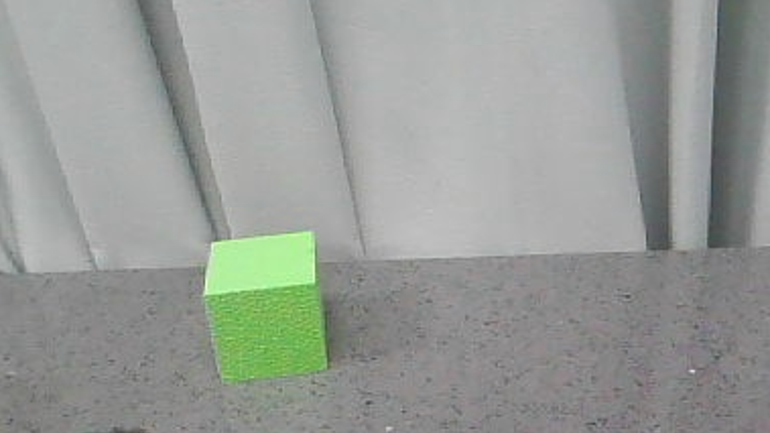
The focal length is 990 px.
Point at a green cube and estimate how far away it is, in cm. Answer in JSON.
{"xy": [263, 279], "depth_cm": 55.3}
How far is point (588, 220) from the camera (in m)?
0.679
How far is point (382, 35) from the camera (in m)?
0.634
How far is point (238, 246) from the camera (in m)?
0.585
